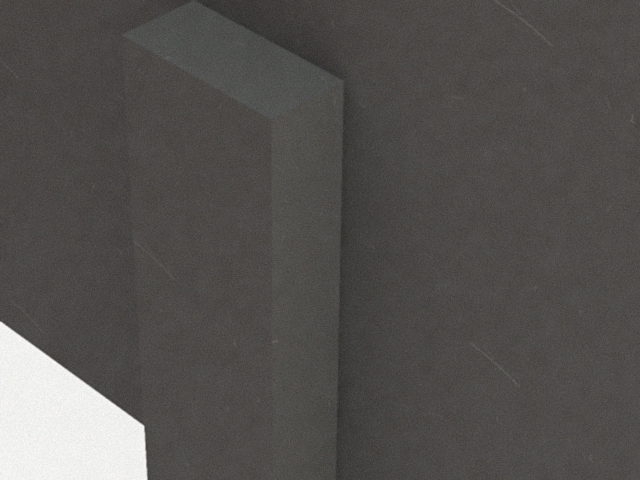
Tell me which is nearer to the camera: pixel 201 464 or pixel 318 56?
pixel 318 56

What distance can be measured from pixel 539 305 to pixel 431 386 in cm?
5.6

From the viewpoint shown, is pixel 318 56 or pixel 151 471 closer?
pixel 318 56

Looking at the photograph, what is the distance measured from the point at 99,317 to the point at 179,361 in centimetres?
8.4

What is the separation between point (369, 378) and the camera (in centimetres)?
55.2

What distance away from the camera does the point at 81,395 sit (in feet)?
2.722

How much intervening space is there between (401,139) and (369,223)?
32 millimetres

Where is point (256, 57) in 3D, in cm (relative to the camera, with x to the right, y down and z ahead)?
(-1.6, -4.6, 51.0)

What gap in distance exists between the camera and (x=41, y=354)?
850 millimetres

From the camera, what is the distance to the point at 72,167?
0.618 m

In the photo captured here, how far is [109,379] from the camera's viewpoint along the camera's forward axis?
0.658m

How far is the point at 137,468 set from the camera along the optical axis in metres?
0.795

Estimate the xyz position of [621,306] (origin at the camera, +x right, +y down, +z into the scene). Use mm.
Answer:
(69, 15, 466)

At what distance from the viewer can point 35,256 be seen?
659 millimetres

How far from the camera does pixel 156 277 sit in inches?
21.95

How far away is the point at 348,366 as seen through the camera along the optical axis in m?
0.557

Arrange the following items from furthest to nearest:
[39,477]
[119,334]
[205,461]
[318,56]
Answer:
[39,477] > [119,334] > [205,461] > [318,56]

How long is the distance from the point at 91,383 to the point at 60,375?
17.4 cm

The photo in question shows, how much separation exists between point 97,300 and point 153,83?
140 mm

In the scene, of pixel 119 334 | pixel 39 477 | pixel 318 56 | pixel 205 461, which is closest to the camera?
pixel 318 56

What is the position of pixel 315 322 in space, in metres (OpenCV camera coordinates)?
(-0.001, 0.022, 0.540)

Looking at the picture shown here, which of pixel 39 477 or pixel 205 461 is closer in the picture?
pixel 205 461

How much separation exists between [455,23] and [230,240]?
0.306 feet
